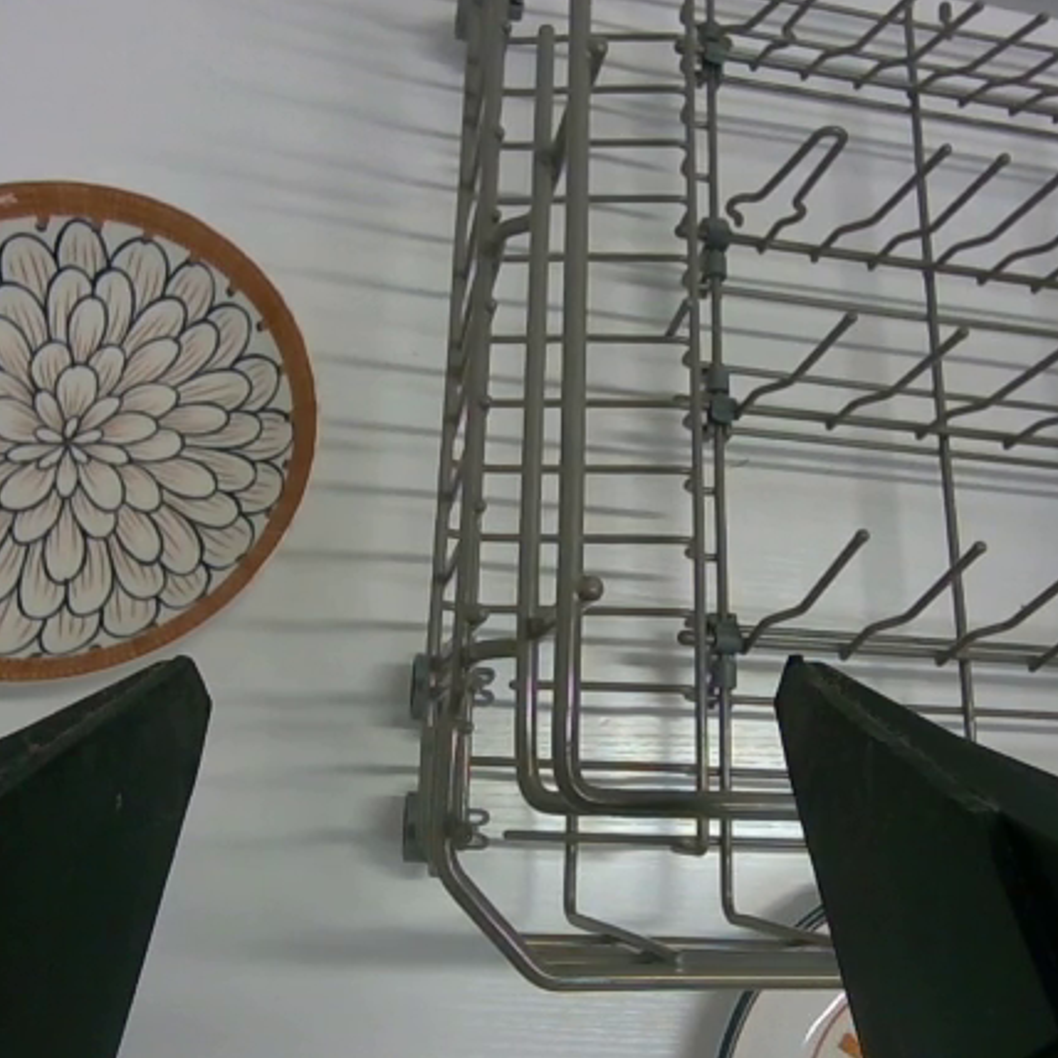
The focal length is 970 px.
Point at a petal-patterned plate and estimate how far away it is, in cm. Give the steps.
Position in the image: (30, 423)
Edges: (29, 184), (29, 678)
Size in pixels = 678 - 184 = 494 px
Actual size ≈ 20.5 cm
Distance from the camera = focal length × actual size / size in pixels = 970 × 20.5 / 494 = 40.3 cm
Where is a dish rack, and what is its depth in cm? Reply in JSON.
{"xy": [859, 285], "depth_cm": 47.4}
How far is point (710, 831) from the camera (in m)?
0.398
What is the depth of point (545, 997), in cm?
37.2
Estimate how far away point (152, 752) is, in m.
0.127
